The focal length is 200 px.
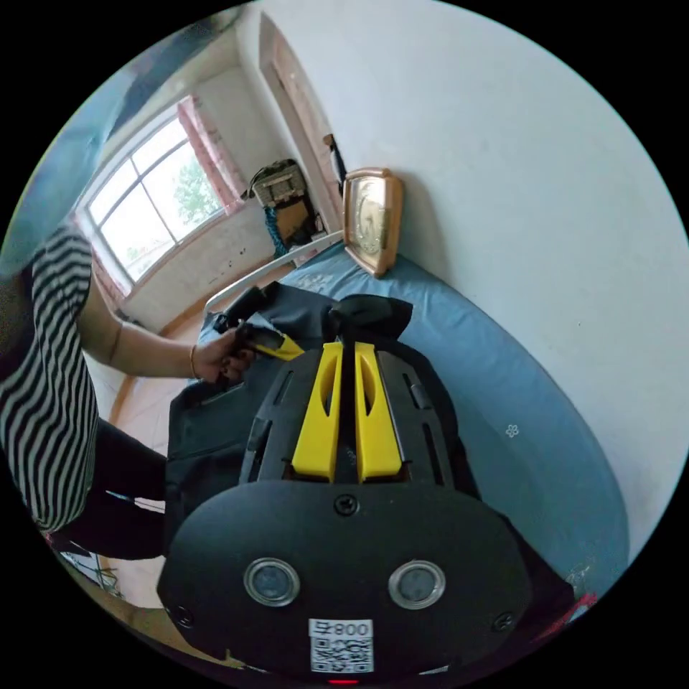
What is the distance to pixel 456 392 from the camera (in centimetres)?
37.0

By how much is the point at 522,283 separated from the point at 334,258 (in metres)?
0.751

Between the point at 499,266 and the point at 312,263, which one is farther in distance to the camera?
the point at 312,263

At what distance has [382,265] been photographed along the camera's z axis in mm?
623

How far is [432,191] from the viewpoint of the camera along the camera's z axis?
37.7 centimetres

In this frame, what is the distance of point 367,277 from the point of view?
0.686 m

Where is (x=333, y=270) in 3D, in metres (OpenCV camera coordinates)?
(-0.060, -0.330, 0.792)

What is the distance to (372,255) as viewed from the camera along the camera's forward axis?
0.680m

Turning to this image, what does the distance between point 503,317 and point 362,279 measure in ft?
1.540

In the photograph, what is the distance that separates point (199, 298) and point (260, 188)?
70.26 inches

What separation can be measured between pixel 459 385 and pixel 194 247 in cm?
302.7

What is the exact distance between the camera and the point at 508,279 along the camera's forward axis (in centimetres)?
30.9

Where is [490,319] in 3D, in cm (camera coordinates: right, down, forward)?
(35.7, -7.9, 42.7)

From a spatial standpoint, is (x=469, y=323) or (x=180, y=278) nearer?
(x=469, y=323)

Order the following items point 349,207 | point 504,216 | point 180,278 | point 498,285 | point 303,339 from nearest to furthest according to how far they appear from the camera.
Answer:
point 504,216, point 498,285, point 303,339, point 349,207, point 180,278

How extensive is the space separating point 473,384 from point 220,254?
2889 mm

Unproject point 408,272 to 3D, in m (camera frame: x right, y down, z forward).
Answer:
(0.207, -0.265, 0.638)

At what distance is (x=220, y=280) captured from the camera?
7.624 ft

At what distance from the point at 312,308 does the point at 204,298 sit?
2.626m

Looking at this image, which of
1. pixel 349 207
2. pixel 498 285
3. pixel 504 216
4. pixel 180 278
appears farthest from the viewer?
pixel 180 278

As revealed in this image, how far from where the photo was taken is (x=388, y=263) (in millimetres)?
627

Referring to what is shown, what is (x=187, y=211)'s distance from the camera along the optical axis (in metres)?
1.715

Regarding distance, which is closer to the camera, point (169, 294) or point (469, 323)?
point (469, 323)
